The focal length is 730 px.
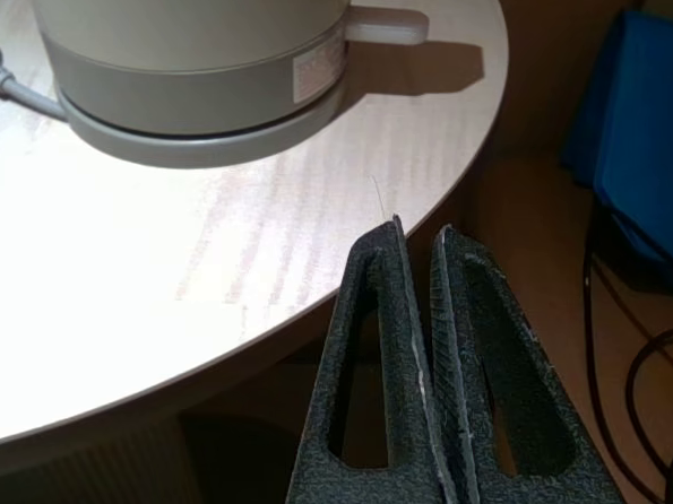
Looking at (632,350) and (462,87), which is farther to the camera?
(632,350)

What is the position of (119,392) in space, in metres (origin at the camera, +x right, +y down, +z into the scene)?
(-0.072, 0.047, 0.244)

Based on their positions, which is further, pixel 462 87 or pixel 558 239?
pixel 558 239

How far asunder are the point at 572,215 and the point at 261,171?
1.653 ft

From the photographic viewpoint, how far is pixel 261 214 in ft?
0.991

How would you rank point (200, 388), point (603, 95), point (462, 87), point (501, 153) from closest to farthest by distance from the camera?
point (200, 388) → point (462, 87) → point (603, 95) → point (501, 153)

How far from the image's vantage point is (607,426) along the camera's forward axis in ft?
1.867

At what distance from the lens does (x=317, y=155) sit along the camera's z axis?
330 mm

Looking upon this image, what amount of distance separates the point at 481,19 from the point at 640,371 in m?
0.351

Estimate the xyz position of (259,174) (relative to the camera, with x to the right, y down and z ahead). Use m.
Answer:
(-0.033, -0.034, 0.322)

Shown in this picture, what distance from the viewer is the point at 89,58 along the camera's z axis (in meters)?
0.300

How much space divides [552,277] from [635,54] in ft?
0.716

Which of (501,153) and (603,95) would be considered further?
(501,153)

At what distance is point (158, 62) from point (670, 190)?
1.628ft

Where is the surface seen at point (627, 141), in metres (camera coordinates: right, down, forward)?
(0.257, -0.097, 0.635)

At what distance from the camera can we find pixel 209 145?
31.9cm

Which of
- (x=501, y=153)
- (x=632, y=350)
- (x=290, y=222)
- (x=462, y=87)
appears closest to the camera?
(x=290, y=222)

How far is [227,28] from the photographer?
0.288m

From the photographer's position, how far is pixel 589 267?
0.691m

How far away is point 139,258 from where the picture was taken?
0.286 meters

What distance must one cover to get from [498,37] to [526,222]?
1.203ft

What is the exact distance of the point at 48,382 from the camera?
0.811 feet

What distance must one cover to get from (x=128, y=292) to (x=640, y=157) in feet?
1.667
